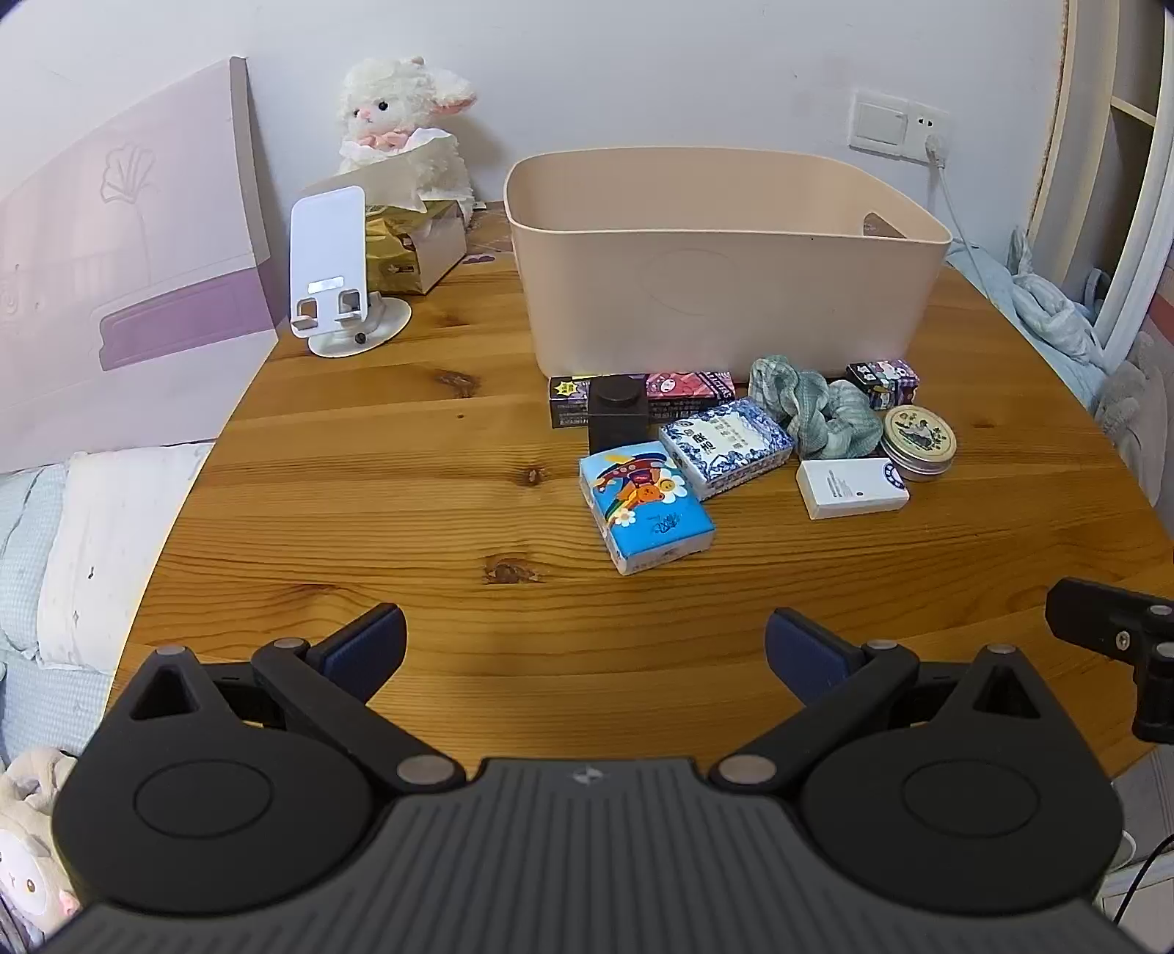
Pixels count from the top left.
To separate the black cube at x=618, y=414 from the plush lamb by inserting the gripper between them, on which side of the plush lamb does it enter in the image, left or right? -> right
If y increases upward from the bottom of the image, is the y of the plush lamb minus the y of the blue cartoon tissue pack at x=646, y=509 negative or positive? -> positive
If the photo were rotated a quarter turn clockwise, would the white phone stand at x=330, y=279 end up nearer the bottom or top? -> top
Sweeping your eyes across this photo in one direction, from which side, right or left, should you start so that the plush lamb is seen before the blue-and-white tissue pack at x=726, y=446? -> left
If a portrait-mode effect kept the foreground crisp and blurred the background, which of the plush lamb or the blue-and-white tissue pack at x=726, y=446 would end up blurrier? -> the plush lamb
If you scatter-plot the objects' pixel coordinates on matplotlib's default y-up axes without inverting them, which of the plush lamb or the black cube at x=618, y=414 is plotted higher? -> the black cube
